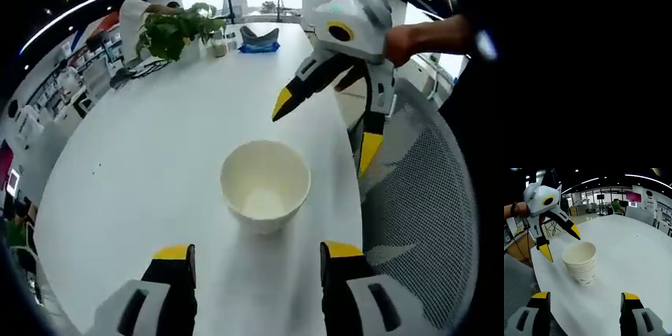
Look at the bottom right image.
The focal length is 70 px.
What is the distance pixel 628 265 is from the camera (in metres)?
0.249

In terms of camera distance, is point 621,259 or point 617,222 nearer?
point 621,259

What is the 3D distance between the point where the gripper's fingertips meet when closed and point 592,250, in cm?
8.1

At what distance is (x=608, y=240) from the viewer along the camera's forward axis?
39.2cm

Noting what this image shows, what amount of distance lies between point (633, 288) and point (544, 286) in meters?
0.302

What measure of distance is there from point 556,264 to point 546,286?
106mm

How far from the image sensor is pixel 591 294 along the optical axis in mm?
184

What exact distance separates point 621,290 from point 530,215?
12.60 inches

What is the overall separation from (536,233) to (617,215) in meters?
1.089

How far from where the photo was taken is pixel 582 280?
0.570ft

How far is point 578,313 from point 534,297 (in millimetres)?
139

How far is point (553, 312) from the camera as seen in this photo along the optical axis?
13.8 centimetres

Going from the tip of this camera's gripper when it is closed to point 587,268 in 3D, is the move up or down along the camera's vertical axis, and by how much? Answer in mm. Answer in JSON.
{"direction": "up", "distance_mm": 31}

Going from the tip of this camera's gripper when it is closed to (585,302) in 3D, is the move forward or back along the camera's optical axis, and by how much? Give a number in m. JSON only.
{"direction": "forward", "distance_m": 0.042}

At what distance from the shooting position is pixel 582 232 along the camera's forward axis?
50.3 cm

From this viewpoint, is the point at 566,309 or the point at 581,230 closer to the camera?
the point at 566,309

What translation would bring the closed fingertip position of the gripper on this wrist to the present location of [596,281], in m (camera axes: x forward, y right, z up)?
(0.094, 0.019, -0.028)

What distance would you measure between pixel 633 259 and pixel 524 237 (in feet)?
6.154

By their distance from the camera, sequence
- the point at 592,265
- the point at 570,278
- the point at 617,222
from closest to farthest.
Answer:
1. the point at 592,265
2. the point at 570,278
3. the point at 617,222

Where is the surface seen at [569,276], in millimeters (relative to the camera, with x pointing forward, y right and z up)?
(241, -62, -83)

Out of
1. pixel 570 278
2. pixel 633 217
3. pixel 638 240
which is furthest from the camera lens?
pixel 633 217

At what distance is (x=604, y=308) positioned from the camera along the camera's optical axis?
14.9 centimetres

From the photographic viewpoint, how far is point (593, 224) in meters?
0.639

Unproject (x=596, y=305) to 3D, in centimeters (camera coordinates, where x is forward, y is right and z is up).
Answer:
(15.7, 2.3, -14.2)

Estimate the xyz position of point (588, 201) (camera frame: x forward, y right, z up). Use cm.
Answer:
(468.1, 10.1, 392.8)

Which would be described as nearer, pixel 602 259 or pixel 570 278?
pixel 570 278

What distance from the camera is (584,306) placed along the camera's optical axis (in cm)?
15.8
